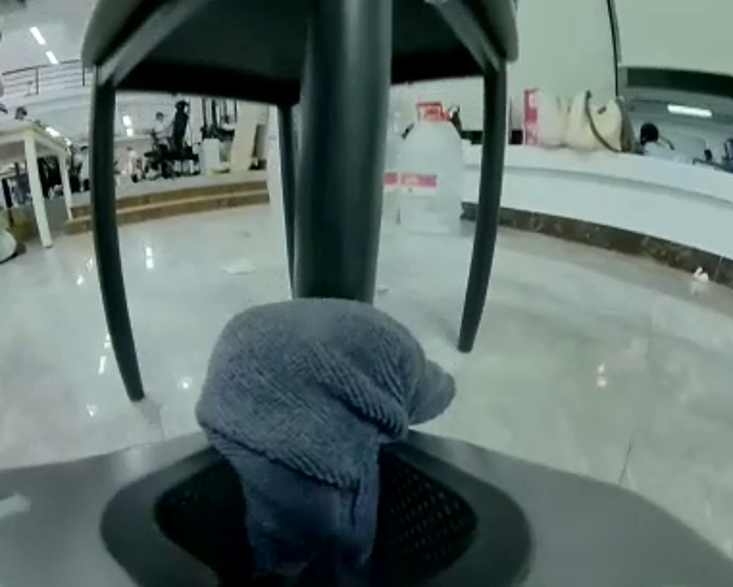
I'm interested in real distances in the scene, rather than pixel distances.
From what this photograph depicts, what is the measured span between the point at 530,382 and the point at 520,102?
158.4 cm

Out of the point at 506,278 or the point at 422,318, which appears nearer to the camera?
the point at 422,318

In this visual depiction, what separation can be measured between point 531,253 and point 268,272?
88.3 centimetres

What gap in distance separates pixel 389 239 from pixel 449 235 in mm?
274

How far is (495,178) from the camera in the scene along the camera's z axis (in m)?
0.345

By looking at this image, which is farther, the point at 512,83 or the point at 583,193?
the point at 512,83

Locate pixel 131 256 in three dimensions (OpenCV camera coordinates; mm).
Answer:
(-918, -142, 921)

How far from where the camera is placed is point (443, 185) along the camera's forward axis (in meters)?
1.123

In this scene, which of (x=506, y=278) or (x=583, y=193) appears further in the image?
(x=583, y=193)

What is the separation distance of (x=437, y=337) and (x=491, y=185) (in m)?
0.254

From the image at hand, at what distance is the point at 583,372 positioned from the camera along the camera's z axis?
39.3 cm

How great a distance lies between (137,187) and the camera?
1953 millimetres

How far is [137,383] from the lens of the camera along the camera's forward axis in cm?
30.3

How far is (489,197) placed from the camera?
1.164 ft

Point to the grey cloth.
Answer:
(312, 391)

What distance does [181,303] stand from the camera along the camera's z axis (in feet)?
1.887

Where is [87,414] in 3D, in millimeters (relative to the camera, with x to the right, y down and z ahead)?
(-357, 166, 263)

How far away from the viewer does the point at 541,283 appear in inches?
28.29
